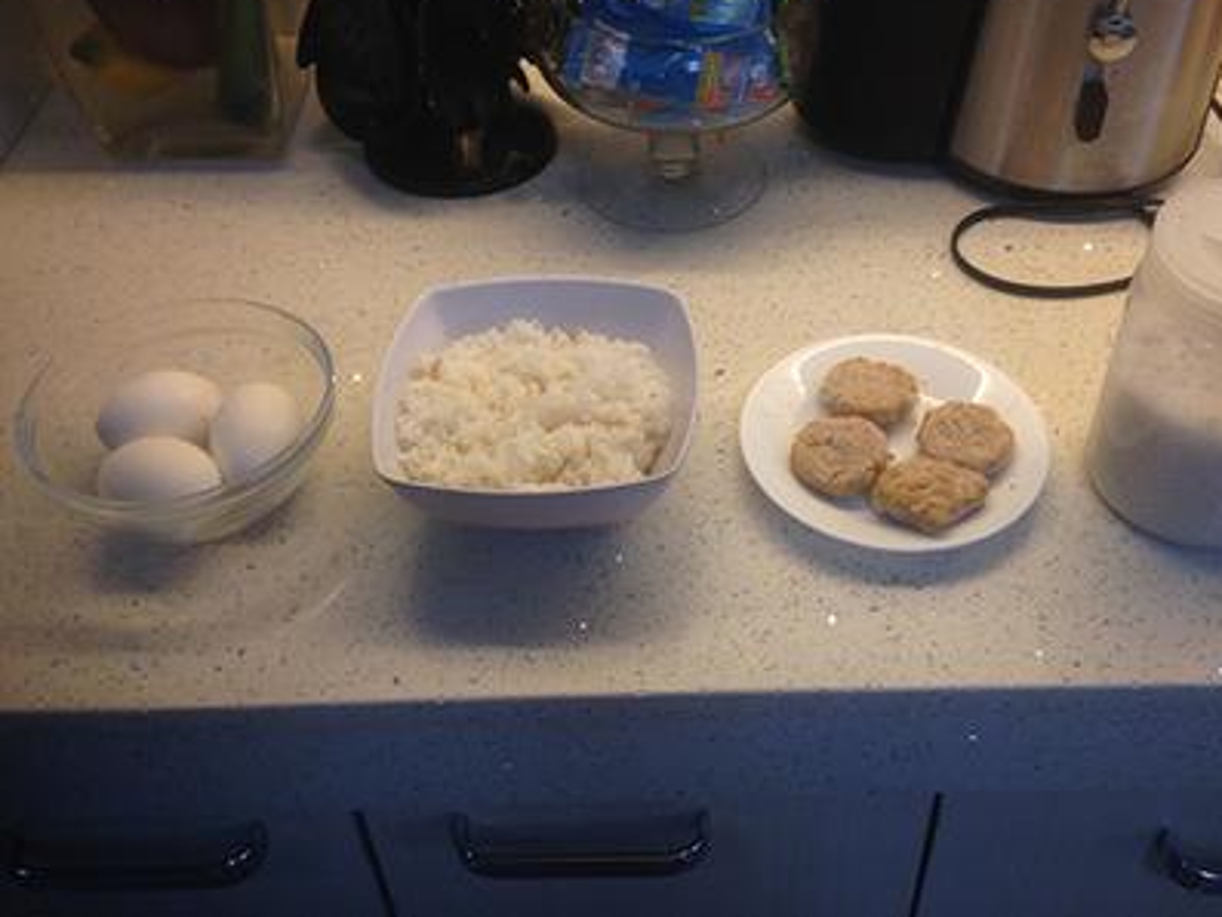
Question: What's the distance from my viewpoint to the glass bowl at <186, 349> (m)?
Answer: 0.866

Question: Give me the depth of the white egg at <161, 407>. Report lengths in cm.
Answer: 78.1

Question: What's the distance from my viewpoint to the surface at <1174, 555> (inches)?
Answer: 30.9

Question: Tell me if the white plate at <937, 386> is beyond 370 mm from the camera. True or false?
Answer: true

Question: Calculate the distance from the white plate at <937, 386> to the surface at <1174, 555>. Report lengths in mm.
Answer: 144

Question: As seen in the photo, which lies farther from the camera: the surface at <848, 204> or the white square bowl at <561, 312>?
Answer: surface at <848, 204>

